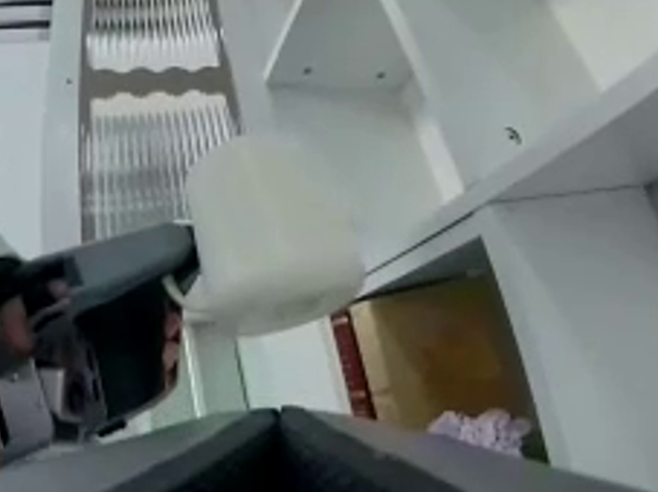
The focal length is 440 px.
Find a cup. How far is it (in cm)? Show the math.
Pixel: (265, 227)
Edge pixels: (194, 231), (353, 235)
Span in pixels = sqrt((353 - 194)**2 + (235 - 231)**2) = 159 px
Actual span ~ 8.6 cm
Distance from the camera = focal length * actual span / span in pixels = 440 * 8.6 / 159 = 23.8 cm
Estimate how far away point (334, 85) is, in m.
0.658
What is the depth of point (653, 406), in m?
0.239
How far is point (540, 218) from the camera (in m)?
0.273
